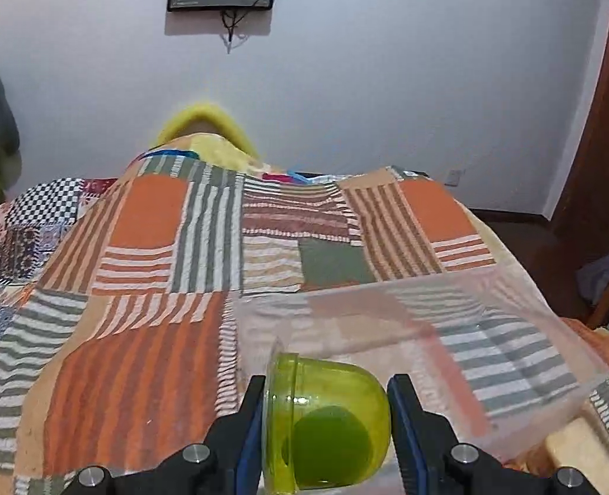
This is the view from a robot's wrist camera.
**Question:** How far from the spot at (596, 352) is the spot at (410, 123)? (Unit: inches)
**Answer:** 59.2 in

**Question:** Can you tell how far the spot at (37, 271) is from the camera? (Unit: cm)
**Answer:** 67.2 cm

